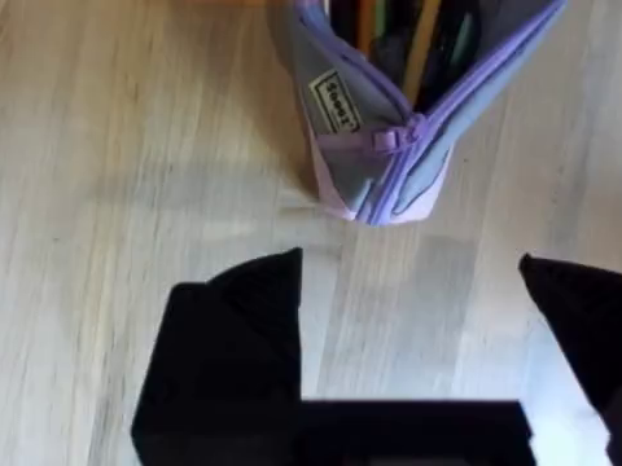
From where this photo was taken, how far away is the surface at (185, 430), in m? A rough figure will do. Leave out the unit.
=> 0.11
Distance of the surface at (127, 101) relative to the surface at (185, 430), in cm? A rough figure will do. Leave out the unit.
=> 24
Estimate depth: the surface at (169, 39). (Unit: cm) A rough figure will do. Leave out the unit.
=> 29
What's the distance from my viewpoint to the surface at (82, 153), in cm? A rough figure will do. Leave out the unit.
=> 29
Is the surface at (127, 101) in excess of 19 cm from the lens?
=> yes
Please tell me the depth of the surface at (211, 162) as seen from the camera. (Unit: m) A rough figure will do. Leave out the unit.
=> 0.30
